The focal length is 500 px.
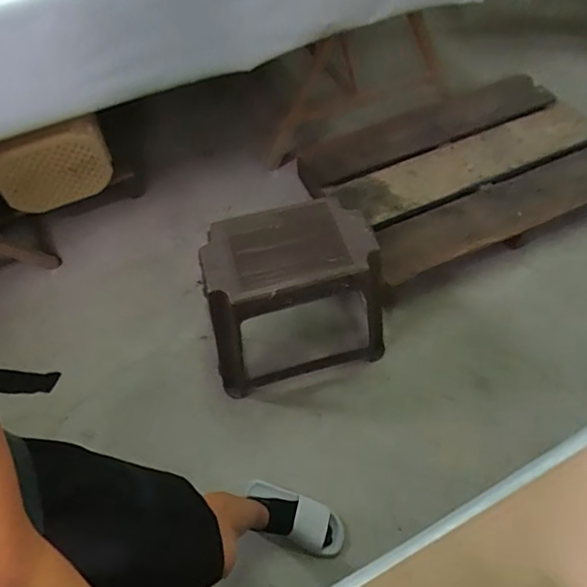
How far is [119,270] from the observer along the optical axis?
1.886 meters

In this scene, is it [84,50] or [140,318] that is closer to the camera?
[84,50]

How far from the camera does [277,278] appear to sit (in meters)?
1.080

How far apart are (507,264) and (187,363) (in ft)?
3.441

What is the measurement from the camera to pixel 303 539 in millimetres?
1136

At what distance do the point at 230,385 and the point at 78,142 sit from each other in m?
0.876

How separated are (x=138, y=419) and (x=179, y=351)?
0.230 m

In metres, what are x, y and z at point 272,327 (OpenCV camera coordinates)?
(-0.061, 0.100, 1.465)

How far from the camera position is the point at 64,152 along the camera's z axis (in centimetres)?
154.6

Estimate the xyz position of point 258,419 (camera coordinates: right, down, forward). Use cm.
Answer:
(-9.5, 34.5, 136.4)

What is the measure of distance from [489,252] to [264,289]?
0.856 meters

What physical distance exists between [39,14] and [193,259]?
84.9 cm

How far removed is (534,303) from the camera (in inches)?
60.94

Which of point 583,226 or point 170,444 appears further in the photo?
point 583,226

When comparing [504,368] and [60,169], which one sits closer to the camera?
[504,368]

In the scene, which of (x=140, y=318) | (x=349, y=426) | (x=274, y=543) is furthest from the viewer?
(x=140, y=318)

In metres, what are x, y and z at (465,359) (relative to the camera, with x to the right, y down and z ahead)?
(0.494, 0.190, 1.424)

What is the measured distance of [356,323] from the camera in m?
1.507

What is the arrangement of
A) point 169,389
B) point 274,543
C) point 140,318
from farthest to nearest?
1. point 140,318
2. point 169,389
3. point 274,543

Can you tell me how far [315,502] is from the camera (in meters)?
1.202

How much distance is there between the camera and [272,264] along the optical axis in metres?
1.092

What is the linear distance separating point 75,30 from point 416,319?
1154 mm

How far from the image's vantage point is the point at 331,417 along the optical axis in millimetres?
1315
